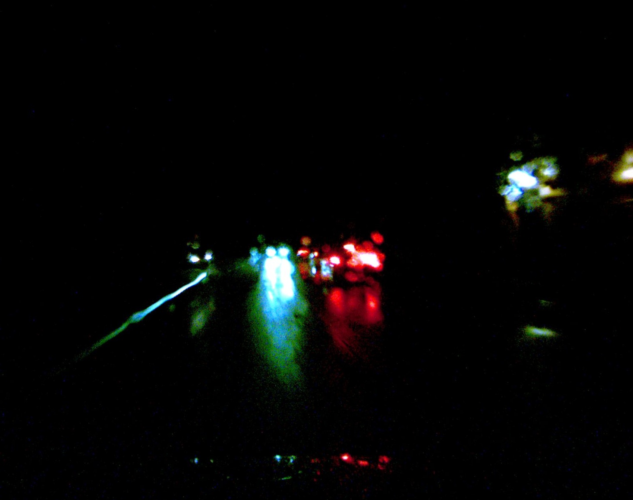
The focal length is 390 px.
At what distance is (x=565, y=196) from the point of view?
20191mm

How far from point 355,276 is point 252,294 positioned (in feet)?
15.0

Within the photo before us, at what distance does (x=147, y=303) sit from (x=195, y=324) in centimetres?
338

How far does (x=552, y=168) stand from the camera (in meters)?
20.9

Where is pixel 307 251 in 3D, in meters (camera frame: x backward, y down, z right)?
(-34.90, 0.25, -1.08)

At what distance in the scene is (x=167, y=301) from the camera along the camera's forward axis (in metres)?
12.3

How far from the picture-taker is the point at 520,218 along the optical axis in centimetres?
2963

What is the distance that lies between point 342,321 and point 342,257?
779 cm

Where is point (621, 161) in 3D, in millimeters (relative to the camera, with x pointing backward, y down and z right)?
(-19669, -3629, 12460)

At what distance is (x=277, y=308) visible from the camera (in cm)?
1048

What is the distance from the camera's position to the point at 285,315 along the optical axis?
31.2 ft

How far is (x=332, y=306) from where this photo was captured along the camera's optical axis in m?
10.5

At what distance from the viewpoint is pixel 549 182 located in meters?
21.7

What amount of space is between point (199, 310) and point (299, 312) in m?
2.98

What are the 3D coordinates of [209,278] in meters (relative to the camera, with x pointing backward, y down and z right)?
(-21.61, 1.70, -6.21)

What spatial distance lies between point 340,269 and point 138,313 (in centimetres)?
877

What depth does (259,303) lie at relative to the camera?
37.9ft

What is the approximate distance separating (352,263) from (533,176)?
1401 centimetres
